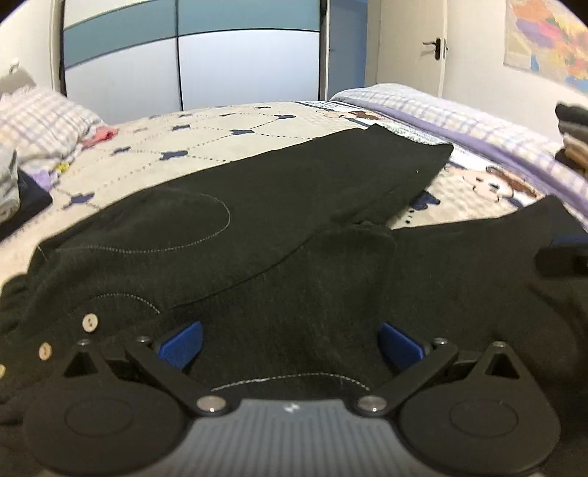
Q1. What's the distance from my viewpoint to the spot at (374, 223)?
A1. The distance between the lens and the spot at (374, 223) is 20.8 cm.

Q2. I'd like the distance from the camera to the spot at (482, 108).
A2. The z-distance from the camera to the spot at (482, 108) is 134.6 cm.

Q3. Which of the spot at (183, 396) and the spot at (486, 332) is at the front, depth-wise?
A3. Comparing how far the spot at (183, 396) and the spot at (486, 332) are from the camera, the nearer is the spot at (183, 396).

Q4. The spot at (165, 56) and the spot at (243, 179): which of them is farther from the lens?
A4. Between the spot at (165, 56) and the spot at (243, 179), the more distant from the lens is the spot at (165, 56).

